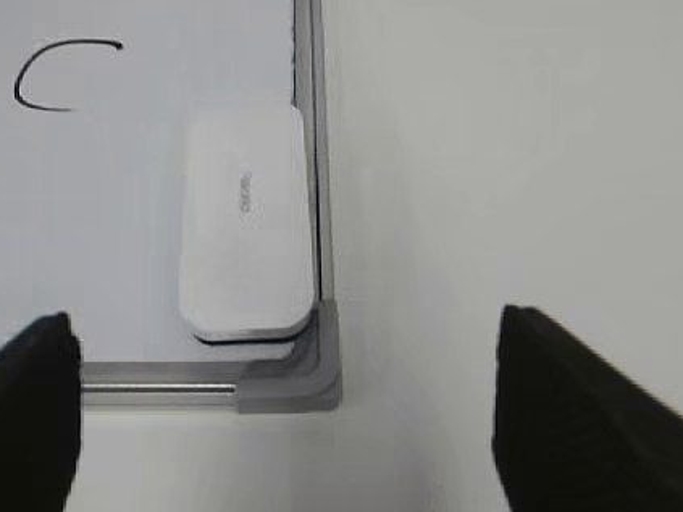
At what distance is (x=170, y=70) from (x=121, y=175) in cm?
8.0

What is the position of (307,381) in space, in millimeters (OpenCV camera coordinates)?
(-15, 53, 341)

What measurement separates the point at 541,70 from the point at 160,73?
0.731 feet

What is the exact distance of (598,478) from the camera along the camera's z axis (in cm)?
9.3

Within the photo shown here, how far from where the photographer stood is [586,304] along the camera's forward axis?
0.38 meters

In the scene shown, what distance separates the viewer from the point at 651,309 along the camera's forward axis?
385 millimetres

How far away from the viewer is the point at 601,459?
0.301 feet

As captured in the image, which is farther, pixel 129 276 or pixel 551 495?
pixel 129 276

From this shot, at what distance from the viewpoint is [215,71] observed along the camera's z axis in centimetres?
44.7

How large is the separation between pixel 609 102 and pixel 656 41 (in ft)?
0.21

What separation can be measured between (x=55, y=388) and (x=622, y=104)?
16.42 inches

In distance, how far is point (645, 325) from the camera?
380mm

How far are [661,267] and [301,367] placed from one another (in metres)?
0.19

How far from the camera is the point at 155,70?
0.45 m

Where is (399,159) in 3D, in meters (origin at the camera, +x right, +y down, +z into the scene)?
(0.031, -0.052, 0.426)

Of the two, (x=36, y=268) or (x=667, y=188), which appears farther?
(x=667, y=188)

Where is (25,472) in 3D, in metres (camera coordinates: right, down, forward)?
(-0.038, 0.026, 0.096)

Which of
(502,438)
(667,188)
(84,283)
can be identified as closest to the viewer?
(502,438)

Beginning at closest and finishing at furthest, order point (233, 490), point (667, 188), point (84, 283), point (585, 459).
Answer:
point (585, 459), point (233, 490), point (84, 283), point (667, 188)

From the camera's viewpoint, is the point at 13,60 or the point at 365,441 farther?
the point at 13,60

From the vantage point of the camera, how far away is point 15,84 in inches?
17.08

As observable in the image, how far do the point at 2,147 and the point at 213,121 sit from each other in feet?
0.39

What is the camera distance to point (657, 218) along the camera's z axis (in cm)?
41.4
